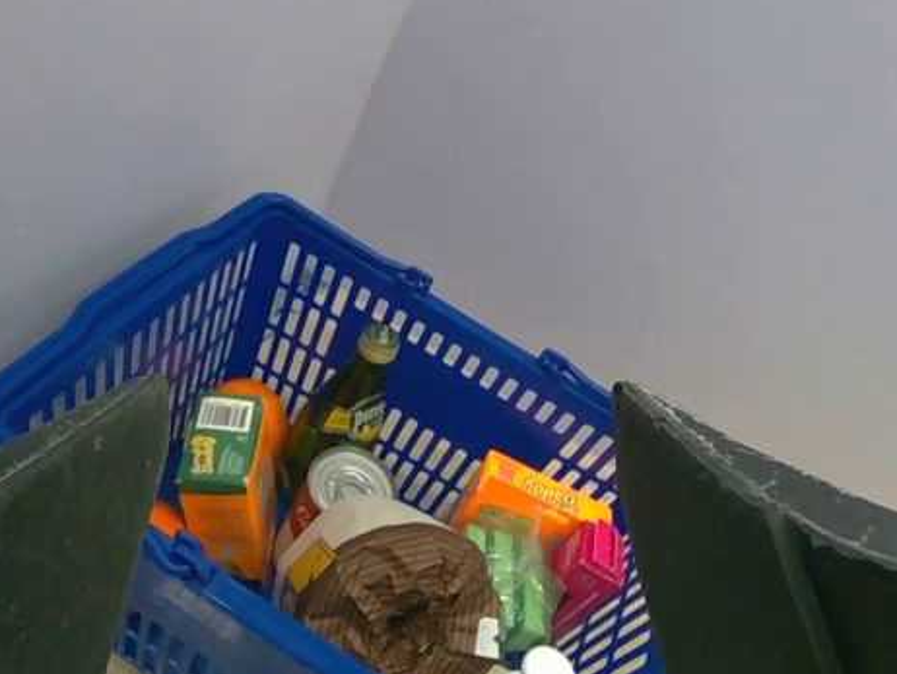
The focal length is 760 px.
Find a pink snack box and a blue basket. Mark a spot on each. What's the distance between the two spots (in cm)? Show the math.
Pink snack box: pixel (587, 562), depth ≈ 49.1 cm
Blue basket: pixel (265, 294), depth ≈ 61.0 cm
Offset in the image plane ≈ 29.1 cm
Depth offset = 61.0 - 49.1 = 11.9 cm
Total distance = √(offset in the image plane² + depth offset²) = √(29.1² + 11.9²) = 31.4 cm
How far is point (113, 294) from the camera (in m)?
0.45
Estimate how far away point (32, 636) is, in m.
0.10
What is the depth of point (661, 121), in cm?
63.5
